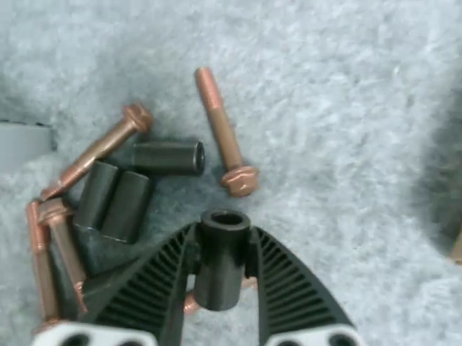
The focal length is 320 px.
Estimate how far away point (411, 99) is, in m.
0.167
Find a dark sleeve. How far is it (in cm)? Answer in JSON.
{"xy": [219, 271], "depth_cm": 12.1}
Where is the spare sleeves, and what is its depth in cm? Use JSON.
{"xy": [126, 206], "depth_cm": 16.4}
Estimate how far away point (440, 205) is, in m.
0.153
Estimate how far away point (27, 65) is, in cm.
20.2
